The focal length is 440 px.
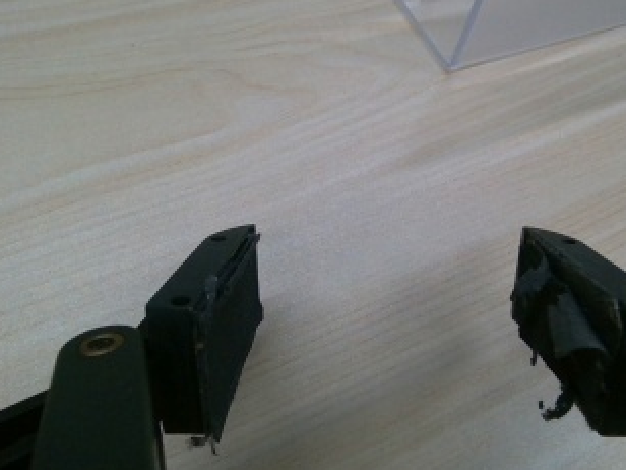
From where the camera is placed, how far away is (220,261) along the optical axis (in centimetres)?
8.1

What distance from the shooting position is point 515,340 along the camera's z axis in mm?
118

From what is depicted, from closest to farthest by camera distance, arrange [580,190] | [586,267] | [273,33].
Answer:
[586,267] → [580,190] → [273,33]

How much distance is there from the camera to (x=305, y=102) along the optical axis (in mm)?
152

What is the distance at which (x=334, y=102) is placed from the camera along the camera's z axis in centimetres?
15.3

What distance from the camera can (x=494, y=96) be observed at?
6.17 inches

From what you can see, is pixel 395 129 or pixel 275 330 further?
pixel 395 129

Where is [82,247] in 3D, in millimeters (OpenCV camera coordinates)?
(-63, 3, 127)

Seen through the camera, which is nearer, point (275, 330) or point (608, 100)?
point (275, 330)

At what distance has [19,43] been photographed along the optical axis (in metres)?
0.159

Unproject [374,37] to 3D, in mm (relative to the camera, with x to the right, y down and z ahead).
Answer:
(24, -76, 167)

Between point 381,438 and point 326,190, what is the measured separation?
0.235ft

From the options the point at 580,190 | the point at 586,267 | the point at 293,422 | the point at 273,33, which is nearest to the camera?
the point at 586,267

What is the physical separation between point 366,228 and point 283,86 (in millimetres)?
61

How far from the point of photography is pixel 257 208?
134 mm

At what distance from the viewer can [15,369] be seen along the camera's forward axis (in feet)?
0.370

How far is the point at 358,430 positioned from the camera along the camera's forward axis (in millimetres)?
108

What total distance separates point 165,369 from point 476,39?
0.142 m

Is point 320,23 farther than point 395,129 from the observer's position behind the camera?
Yes

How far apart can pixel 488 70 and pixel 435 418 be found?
0.126 m

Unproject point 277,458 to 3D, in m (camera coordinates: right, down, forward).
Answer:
(-0.008, 0.053, 0.105)

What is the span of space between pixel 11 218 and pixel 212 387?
0.094 metres

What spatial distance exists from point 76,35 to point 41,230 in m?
0.077
